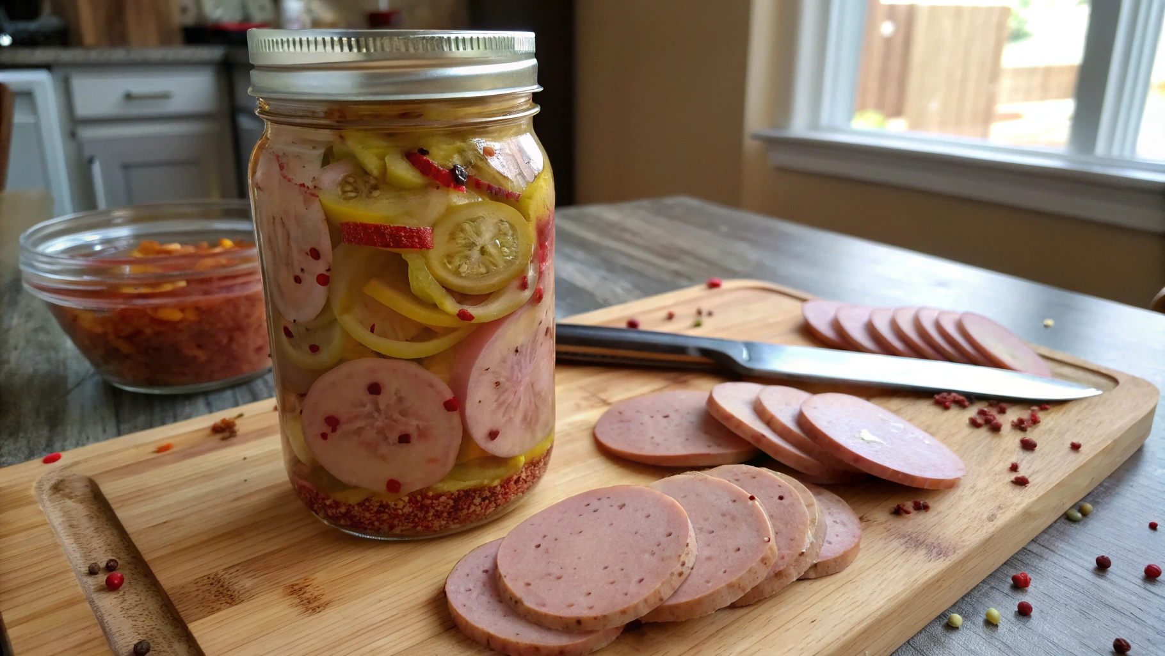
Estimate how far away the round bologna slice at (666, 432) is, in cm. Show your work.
Endpoints: (597, 443), (751, 443)
True size ≈ 6.5 cm
Apparent size = 751 - 597 = 154 px
Focal length ≈ 840 px
Depth = focal length * true size / apparent size = 840 * 6.5 / 154 = 35.5 cm
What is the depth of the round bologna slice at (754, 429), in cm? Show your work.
Endpoints: (714, 386), (856, 476)
True size ≈ 6.7 cm
Apparent size = sqrt((856 - 714)^2 + (476 - 386)^2) = 168 px
Depth = focal length * true size / apparent size = 840 * 6.7 / 168 = 33.5 cm
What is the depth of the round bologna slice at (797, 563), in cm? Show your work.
Endpoints: (778, 472), (743, 606)
True size ≈ 4.4 cm
Apparent size = sqrt((778 - 743)^2 + (606 - 472)^2) = 138 px
Depth = focal length * true size / apparent size = 840 * 4.4 / 138 = 26.8 cm
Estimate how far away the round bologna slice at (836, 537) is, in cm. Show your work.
Endpoints: (809, 482), (806, 578)
True size ≈ 3.3 cm
Apparent size = sqrt((809 - 806)^2 + (578 - 482)^2) = 96 px
Depth = focal length * true size / apparent size = 840 * 3.3 / 96 = 28.9 cm
